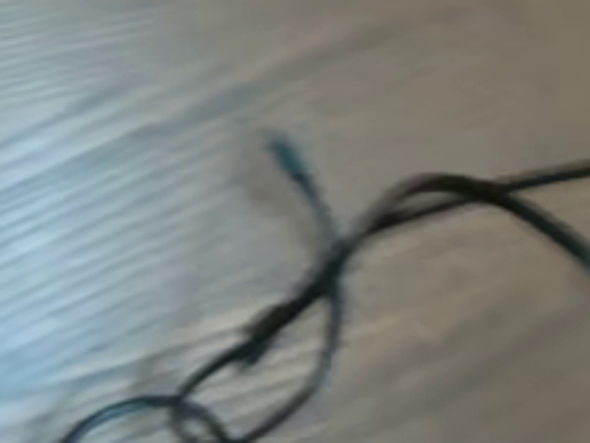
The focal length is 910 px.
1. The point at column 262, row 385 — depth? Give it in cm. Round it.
45 centimetres
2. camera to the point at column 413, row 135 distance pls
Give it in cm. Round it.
51 centimetres
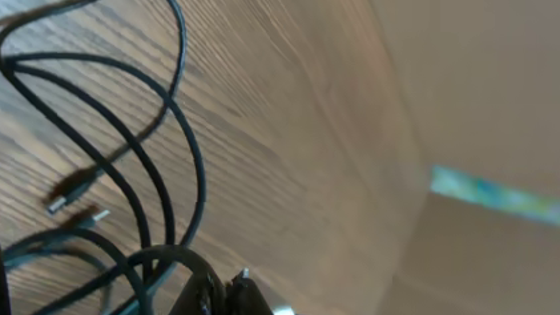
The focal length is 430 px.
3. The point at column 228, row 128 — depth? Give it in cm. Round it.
43 centimetres
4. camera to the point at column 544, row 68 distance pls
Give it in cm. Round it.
58 centimetres
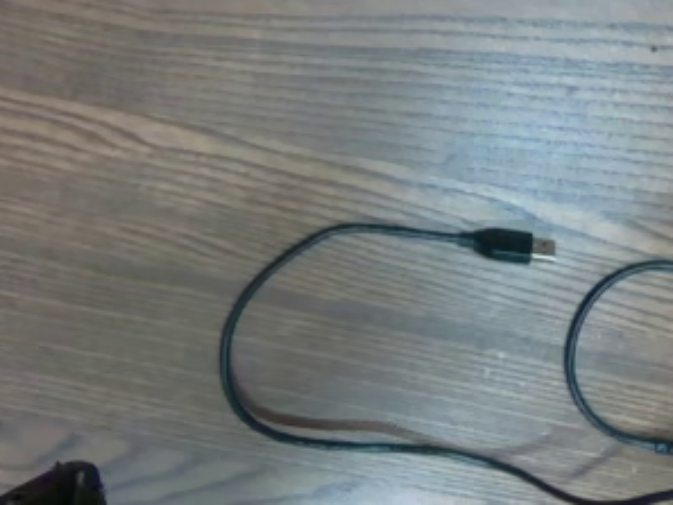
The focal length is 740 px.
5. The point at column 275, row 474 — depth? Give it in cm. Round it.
39 centimetres
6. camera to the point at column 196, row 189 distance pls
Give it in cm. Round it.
38 centimetres
